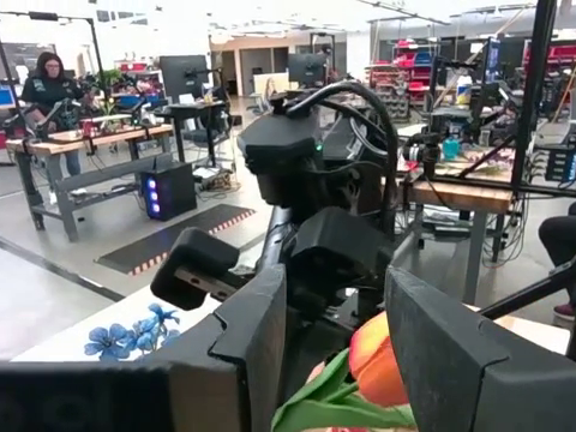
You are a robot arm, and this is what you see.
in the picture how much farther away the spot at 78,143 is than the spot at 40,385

3.24 m.

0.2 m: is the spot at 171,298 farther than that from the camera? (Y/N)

Y.

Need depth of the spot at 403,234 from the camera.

2.72 m.

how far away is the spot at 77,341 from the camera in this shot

0.58 m.

